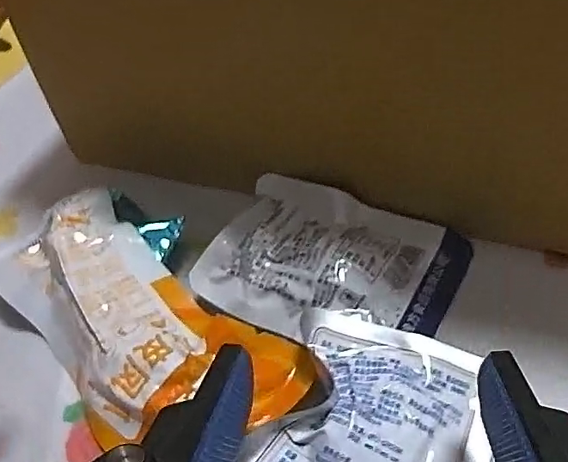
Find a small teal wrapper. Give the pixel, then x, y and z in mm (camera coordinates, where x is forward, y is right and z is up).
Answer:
(150,229), at (206, -53, 1)

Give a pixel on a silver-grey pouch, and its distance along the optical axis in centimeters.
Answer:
(328,257), 17.0 centimeters

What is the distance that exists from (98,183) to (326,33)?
0.165m

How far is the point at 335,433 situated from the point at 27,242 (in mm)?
177

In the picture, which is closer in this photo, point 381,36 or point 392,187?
point 381,36

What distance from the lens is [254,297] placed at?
174mm

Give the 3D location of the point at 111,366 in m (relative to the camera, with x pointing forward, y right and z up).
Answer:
(0.156, -0.055, -0.042)

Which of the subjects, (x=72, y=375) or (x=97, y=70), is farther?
(x=97, y=70)

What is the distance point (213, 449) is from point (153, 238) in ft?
0.395

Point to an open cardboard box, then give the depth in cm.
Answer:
(397, 65), 14.6 cm

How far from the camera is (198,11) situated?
0.165 m

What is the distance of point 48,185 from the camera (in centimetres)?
27.9

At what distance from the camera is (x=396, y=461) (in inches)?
4.83

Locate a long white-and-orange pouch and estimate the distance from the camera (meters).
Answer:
(131, 323), 0.168 meters

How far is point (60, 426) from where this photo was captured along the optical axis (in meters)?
0.166

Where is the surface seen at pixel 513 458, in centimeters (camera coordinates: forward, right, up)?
(8.7, 4.2, -4.4)

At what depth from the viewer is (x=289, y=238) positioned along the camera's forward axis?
0.183 meters

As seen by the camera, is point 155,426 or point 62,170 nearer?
point 155,426

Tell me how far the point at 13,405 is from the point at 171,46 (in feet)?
0.482

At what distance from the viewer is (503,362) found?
0.105 meters

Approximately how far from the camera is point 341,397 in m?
0.134
